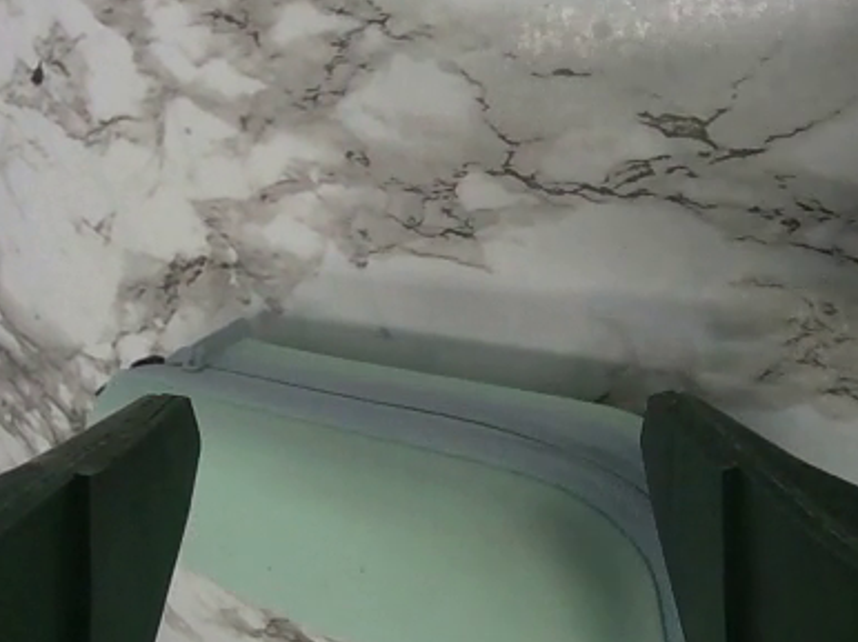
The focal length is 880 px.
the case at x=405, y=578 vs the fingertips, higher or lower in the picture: Lower.
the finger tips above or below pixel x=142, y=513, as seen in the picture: Above.
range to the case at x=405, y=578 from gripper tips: 2.3 in.
